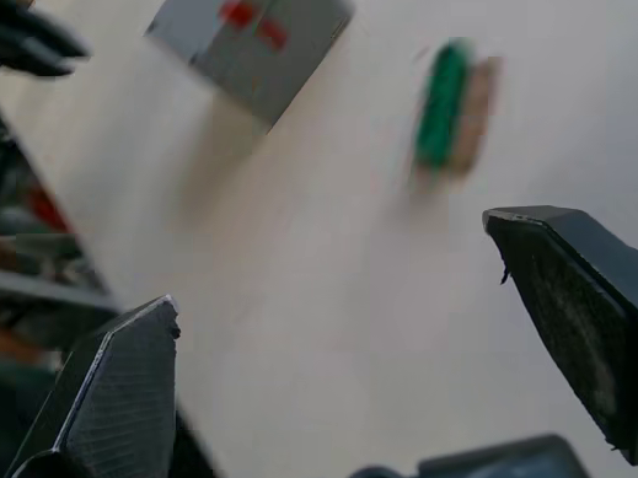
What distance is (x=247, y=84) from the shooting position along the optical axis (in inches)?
10.76

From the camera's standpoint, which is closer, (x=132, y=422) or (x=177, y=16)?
(x=132, y=422)

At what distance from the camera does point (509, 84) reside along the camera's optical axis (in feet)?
0.706

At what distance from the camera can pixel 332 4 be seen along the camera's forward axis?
0.279 m

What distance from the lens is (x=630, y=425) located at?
0.225ft

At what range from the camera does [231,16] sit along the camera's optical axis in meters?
0.244

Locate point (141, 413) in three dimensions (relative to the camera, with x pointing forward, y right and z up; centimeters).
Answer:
(7.9, -3.0, -3.0)

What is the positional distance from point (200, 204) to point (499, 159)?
0.632ft

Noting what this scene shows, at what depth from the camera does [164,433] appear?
84 mm

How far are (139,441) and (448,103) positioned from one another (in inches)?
7.56

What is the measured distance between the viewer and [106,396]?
72 mm

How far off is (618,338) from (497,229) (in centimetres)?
3.7

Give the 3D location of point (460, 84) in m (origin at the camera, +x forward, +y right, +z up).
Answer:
(0.222, 0.064, 0.070)

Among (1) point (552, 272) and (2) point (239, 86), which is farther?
(2) point (239, 86)

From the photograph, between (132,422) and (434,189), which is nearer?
(132,422)

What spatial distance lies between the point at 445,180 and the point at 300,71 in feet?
0.411

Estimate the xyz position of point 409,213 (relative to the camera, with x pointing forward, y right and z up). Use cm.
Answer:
(22.4, 4.2, 1.2)

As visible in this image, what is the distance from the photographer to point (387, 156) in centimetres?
24.4

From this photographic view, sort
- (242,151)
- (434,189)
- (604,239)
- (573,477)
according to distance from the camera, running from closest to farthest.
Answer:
(573,477), (604,239), (434,189), (242,151)

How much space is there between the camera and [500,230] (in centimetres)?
9.6

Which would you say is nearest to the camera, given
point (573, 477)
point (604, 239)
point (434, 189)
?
point (573, 477)

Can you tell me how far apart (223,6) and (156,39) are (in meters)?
0.043
